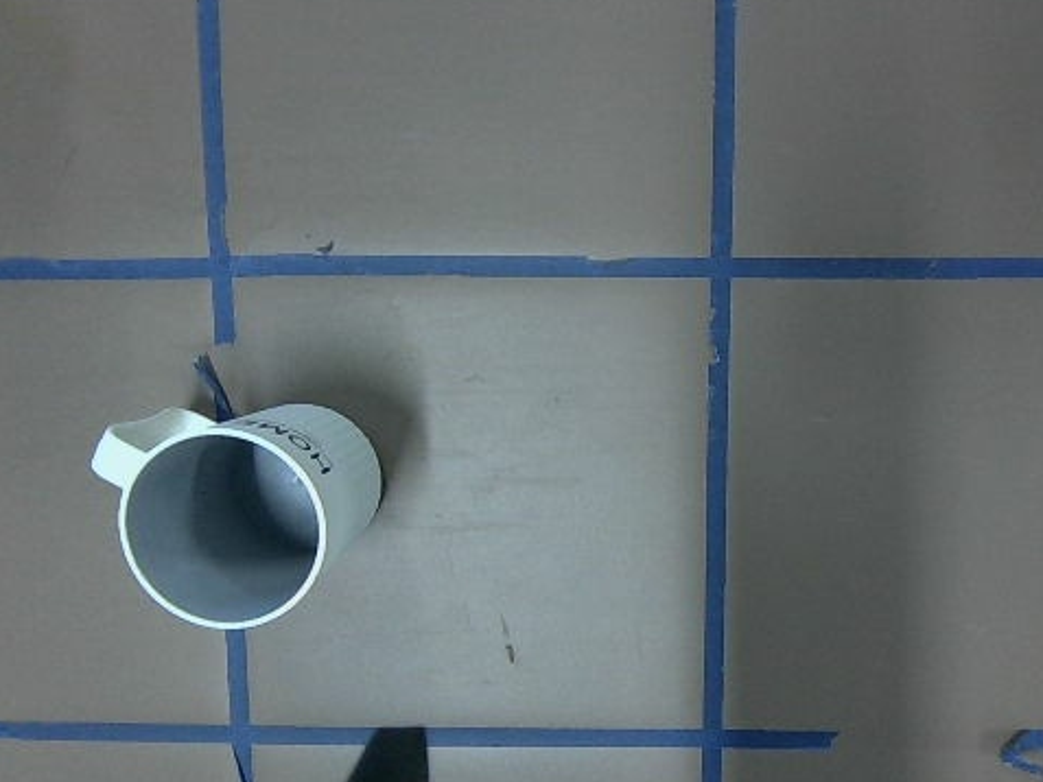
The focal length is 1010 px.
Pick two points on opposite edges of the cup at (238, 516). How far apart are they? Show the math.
Real span ≈ 8.7 cm
Endpoints: (235, 417), (243, 627)
Span in the image = sqrt((243 - 235)^2 + (627 - 417)^2) = 210 px
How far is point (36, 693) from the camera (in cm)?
51.6
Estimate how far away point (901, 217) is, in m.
0.48
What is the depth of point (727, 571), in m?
0.51
